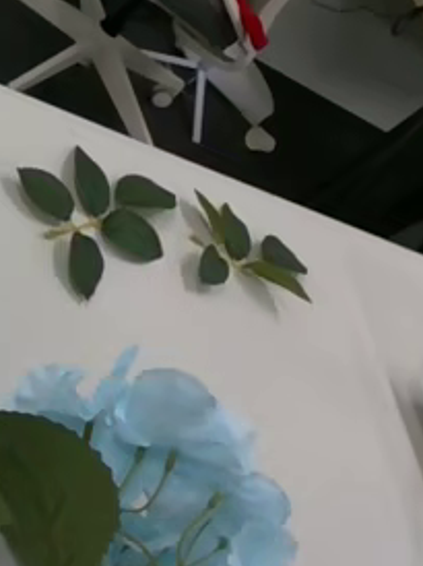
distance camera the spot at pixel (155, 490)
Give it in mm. 370 mm
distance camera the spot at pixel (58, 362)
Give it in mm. 463 mm
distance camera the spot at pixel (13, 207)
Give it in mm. 495 mm
